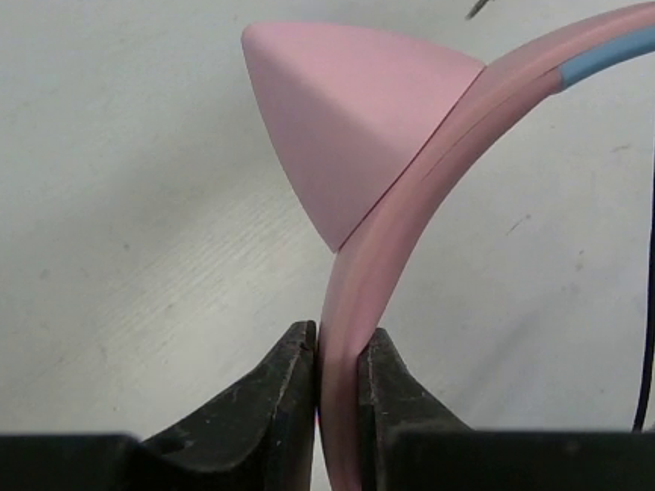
- the point at column 512, row 336 depth value: 35.8 cm
- distance camera to the point at column 478, row 256: 36.8 cm
- est. distance the point at column 578, row 392 to the point at column 478, row 256: 10.6 cm
- more distant: the point at column 108, row 176 or the point at column 335, row 163: the point at column 108, row 176
- d(the point at column 108, row 176, the point at column 539, row 325): 26.8 cm
- depth at the point at column 539, row 325: 36.5 cm
- farther from lens, the point at column 319, row 230 or the point at column 578, row 392: the point at column 578, row 392
- range the point at column 335, row 163 to the point at column 319, row 230: 1.6 cm
